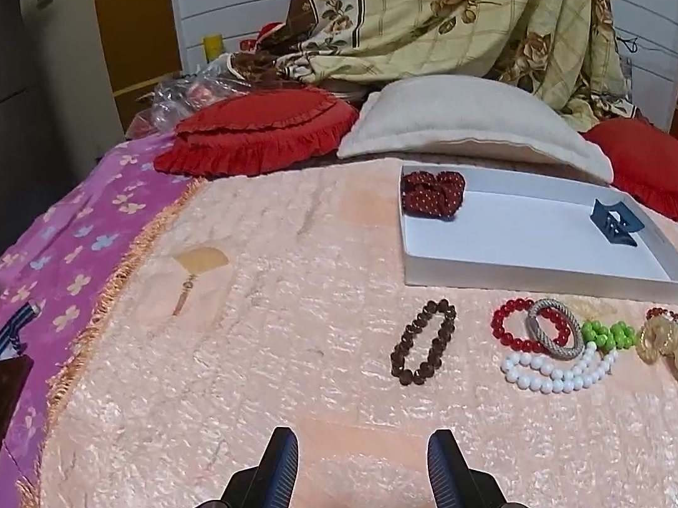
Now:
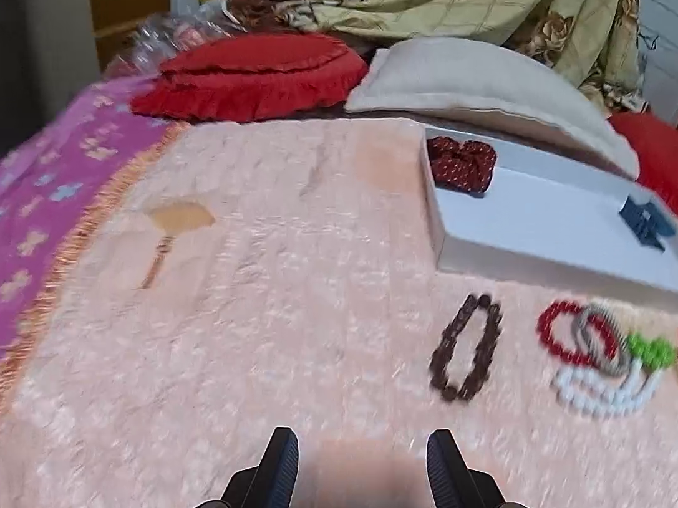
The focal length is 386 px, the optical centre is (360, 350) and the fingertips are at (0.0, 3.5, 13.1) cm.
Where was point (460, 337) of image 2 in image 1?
[420, 335]
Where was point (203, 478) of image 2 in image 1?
[213, 444]
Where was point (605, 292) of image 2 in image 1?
[565, 288]
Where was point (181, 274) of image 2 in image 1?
[202, 303]
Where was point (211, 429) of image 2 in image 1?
[221, 409]
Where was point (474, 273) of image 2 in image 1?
[438, 284]
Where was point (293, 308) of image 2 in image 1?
[286, 322]
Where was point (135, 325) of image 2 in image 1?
[167, 342]
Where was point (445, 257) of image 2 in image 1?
[410, 273]
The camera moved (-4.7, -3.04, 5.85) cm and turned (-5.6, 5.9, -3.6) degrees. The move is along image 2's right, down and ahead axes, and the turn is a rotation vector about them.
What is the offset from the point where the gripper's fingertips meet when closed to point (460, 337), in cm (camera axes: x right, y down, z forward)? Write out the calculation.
Same point in image 1: (420, 335)
Lens distortion: small
Corrected for the turn = (420, 335) rotated by (5.6, -5.9, 3.6) degrees = (382, 300)
Parallax in x = 382 - 460 = -78 px
Pixels from centre = 382 - 360 = 22 px
Depth = (focal length · move right - pixels from centre · move ahead) / parallax = (386 · (-4.7) - 22 · 5.85) / (-78) = (-1814.2 - 128.7) / (-78) = -1942.9 / (-78) = 24.9 cm
Right of the camera ≈ 6.6 cm
Down from the camera ≈ -0.9 cm
Offset = (right, down, depth) - fingertips = (6.6, -0.9, 24.9) - (0.0, 3.5, 13.1) = (6.6, -4.4, 11.8) cm
Between the fingers? no
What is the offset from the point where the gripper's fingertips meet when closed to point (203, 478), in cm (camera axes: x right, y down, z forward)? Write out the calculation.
Same point in image 1: (213, 444)
Lens distortion: noticeable, but triangulation still works here
Corrected for the turn = (213, 444) rotated by (5.6, -5.9, 3.6) degrees = (164, 397)
Parallax in y = 397 - 478 = -81 px
Pixels from centre = 397 - 350 = 47 px
Depth = (focal length · move down - pixels from centre · move ahead) / parallax = (386 · (-3.04) - 47 · 5.85) / (-81) = (-1173.44 - 274.95) / (-81) = -1448.39 / (-81) = 17.9 cm
Right of the camera ≈ -8.1 cm
Down from the camera ≈ 6.6 cm
Offset = (right, down, depth) - fingertips = (-8.1, 6.6, 17.9) - (0.0, 3.5, 13.1) = (-8.1, 3.1, 4.8) cm
Between the fingers? no
